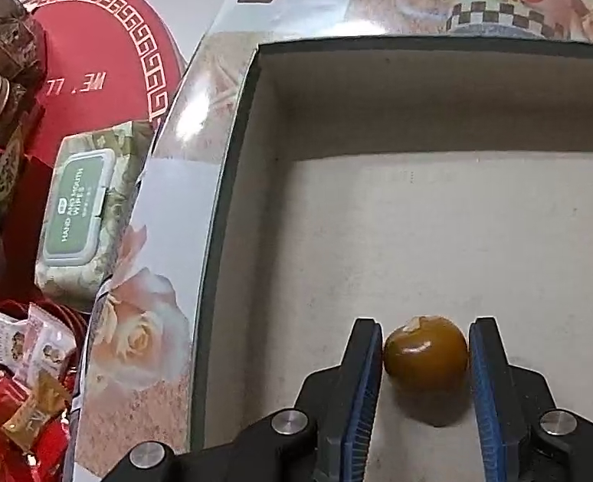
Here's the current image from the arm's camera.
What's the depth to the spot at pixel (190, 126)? 18.4 centimetres, roughly.
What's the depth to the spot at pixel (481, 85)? 13.8 centimetres, roughly.
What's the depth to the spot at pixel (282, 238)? 15.6 centimetres, roughly.
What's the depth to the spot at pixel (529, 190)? 13.7 centimetres, roughly.
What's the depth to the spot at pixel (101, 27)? 52.5 centimetres, roughly.
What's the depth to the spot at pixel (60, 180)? 38.0 centimetres, roughly.
